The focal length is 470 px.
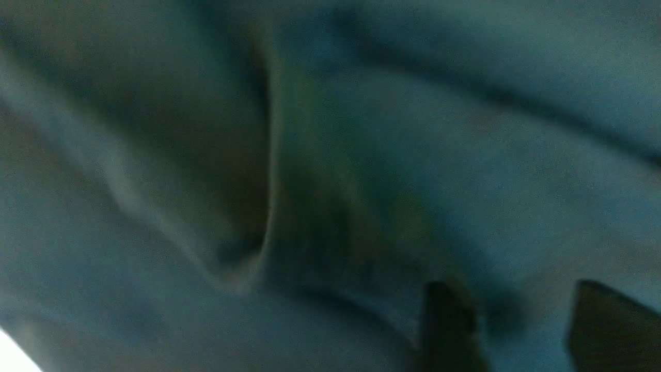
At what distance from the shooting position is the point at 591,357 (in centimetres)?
9.9

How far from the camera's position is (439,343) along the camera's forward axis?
8.7 cm

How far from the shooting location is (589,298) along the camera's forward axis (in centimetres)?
10.1

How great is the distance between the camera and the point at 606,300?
9.8cm
